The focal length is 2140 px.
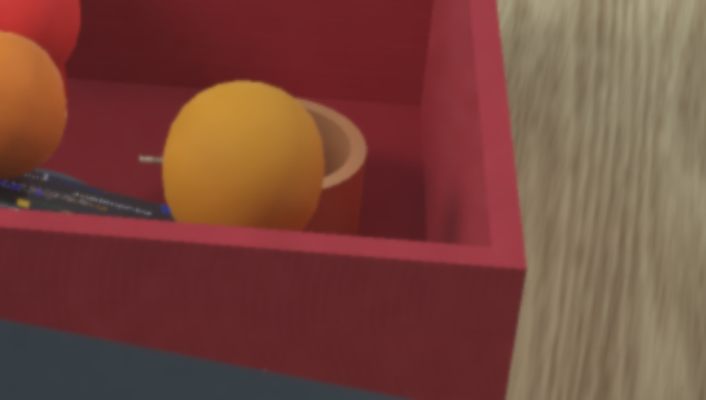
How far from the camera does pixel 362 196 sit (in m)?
1.137

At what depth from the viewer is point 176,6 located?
1183 millimetres

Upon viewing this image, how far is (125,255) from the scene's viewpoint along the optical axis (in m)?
0.802

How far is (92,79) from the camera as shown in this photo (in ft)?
3.969

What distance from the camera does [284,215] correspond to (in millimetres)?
886

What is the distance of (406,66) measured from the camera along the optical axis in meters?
1.204

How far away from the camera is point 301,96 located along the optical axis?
1216 mm

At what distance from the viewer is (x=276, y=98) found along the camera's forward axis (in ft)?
2.932

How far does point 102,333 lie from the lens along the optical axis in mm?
823
